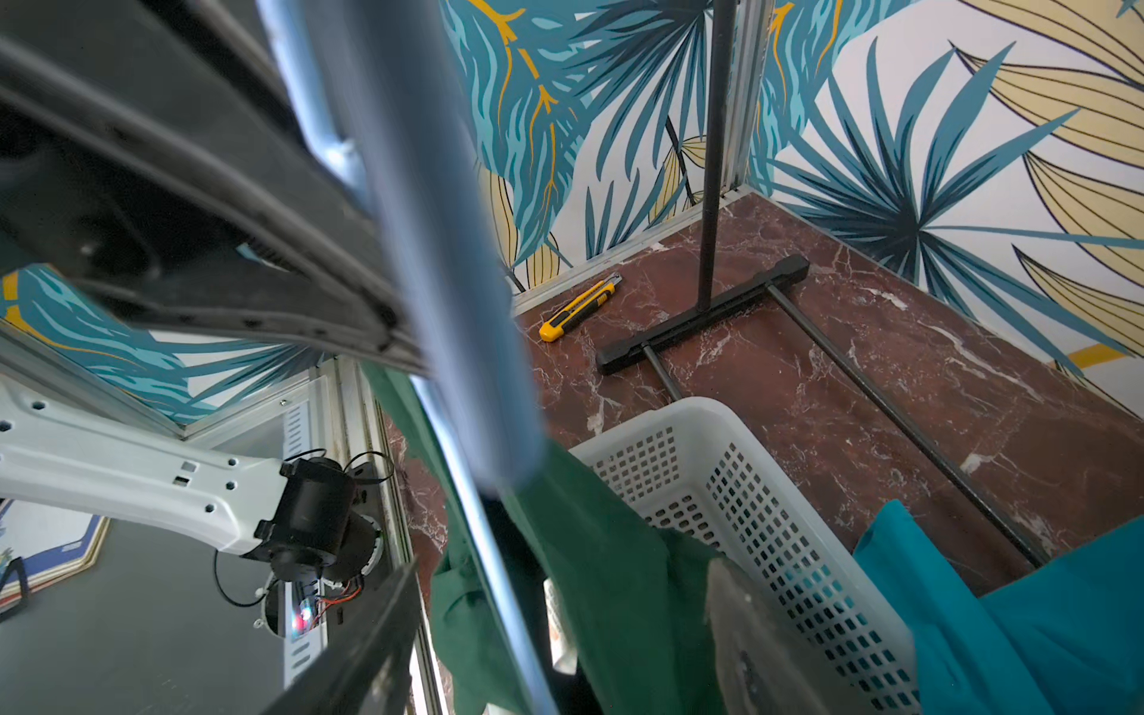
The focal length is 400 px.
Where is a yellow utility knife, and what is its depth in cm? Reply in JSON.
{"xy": [574, 314], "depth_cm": 59.6}
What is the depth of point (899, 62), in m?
0.47
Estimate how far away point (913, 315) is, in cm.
51.0
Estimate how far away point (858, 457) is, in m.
0.42
